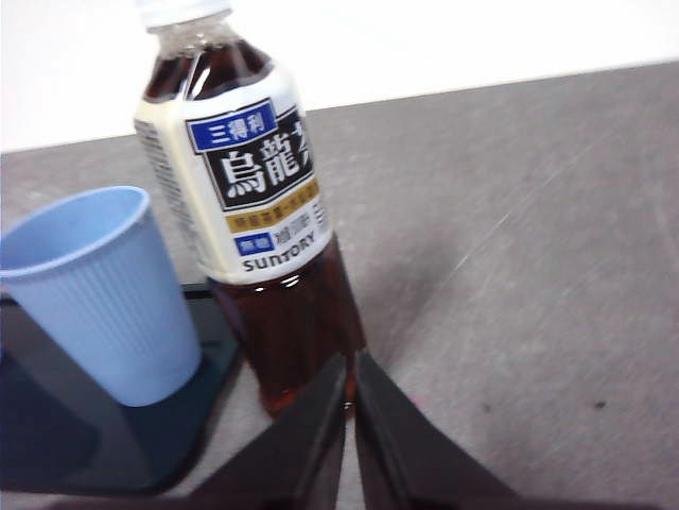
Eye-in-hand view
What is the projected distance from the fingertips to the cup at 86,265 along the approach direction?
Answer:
About 9.7cm, forward only.
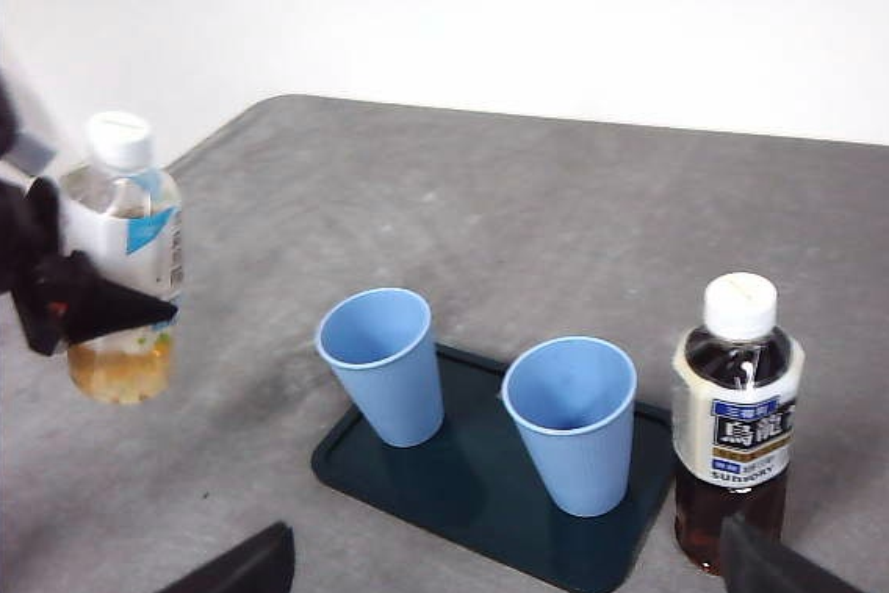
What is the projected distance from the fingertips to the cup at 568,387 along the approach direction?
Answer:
About 34.2cm, forward only.
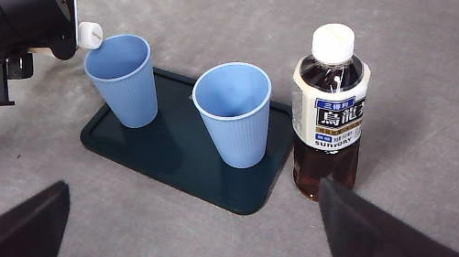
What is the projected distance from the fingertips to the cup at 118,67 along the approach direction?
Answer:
About 41.2cm, forward only.
